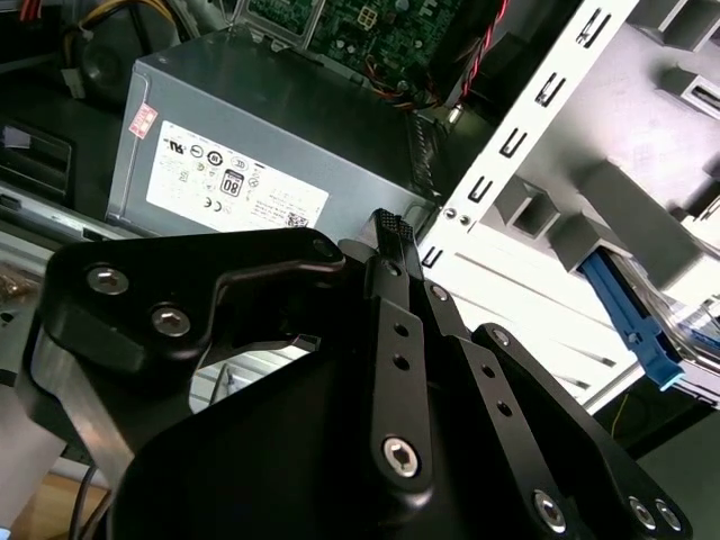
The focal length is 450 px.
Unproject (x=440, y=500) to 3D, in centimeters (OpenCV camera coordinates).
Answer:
(1.3, 3.6, 6.8)

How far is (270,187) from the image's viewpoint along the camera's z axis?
0.667ft

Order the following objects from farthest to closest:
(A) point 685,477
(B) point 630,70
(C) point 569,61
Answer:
(A) point 685,477, (B) point 630,70, (C) point 569,61

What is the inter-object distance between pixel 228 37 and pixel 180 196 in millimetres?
111

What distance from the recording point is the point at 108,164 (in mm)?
273

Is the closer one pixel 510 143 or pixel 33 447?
pixel 510 143

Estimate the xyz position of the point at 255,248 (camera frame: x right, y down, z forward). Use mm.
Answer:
(-24, -5, 104)

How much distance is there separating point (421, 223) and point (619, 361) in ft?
1.224

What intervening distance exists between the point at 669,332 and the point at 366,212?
0.207 metres

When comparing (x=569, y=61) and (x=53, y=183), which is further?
(x=53, y=183)

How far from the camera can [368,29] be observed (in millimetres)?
282

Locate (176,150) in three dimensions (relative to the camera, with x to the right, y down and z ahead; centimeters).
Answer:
(-8.1, -5.2, 19.6)

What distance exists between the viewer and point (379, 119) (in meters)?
0.266

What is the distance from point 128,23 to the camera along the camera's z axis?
0.301 metres

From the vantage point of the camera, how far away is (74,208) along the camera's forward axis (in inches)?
8.35

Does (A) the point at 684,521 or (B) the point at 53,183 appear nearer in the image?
(A) the point at 684,521

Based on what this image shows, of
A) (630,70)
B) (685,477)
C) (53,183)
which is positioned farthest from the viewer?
(685,477)

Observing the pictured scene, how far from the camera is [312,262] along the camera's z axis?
0.369 ft

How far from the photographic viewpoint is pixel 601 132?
1.083ft

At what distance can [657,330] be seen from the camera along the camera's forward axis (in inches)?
10.56

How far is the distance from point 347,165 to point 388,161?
3.0 centimetres

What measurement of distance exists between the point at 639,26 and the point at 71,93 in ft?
1.276
